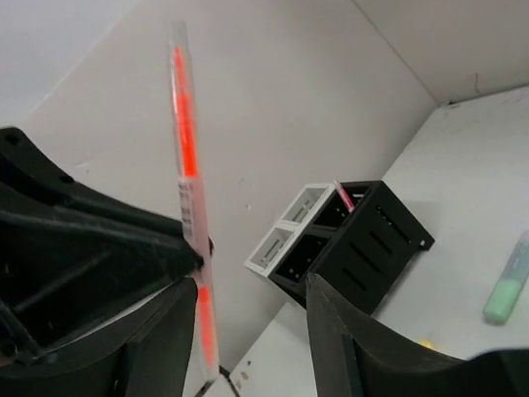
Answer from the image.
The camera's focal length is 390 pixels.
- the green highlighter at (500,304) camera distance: 15.5 inches.
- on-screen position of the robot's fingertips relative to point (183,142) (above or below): Below.
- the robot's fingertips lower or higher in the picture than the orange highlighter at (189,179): Lower.
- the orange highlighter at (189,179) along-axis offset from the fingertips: 1.1 inches.
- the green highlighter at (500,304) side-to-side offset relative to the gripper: Right by 9.8 inches.
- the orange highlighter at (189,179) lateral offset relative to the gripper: Left by 0.9 inches.
